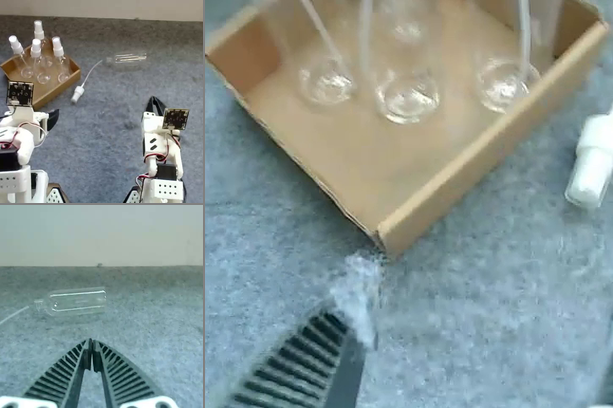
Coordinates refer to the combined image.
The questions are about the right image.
The picture puts the box floor at pixel x=375, y=164 at a depth of 271 millimeters.
The distance of pixel x=298, y=264 from the box floor at pixel x=375, y=164 is about 70 millimeters.
Along the camera's viewing axis, pixel x=332, y=70 is 298 millimeters out.
Of pixel x=365, y=140 and pixel x=211, y=372, nearest the camera position is pixel x=211, y=372.
Measured from the camera, pixel x=609, y=249 is 237 millimeters away.
